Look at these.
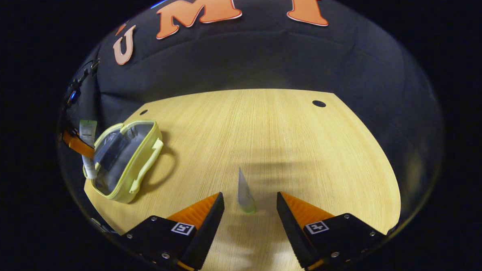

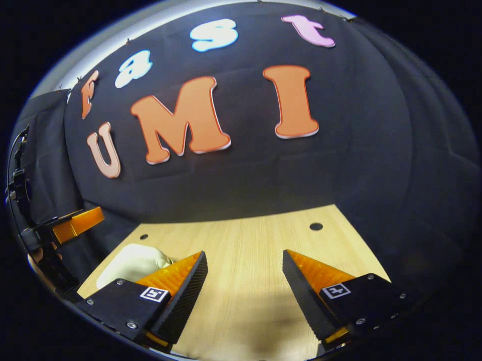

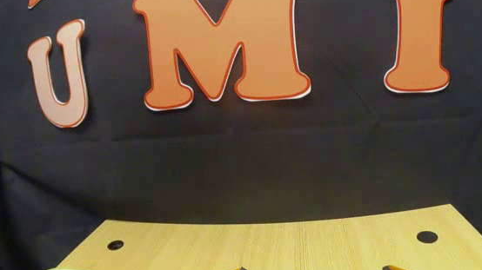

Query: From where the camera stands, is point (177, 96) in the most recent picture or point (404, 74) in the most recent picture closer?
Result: Point (404, 74) in the most recent picture
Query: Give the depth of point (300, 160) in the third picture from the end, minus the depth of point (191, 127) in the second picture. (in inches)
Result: -11.2 inches
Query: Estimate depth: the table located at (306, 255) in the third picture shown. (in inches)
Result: 22.3 inches
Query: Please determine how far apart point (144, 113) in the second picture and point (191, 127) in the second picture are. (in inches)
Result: 8.5 inches
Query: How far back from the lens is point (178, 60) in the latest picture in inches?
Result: 22.4 inches
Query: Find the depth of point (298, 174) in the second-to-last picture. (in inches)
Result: 23.5 inches
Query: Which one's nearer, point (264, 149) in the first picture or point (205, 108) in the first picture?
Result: Point (264, 149) in the first picture
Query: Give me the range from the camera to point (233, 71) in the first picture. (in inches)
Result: 18.7 inches
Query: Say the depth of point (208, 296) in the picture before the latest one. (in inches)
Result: 13.7 inches
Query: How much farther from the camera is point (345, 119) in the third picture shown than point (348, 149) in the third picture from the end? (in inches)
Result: 12.9 inches
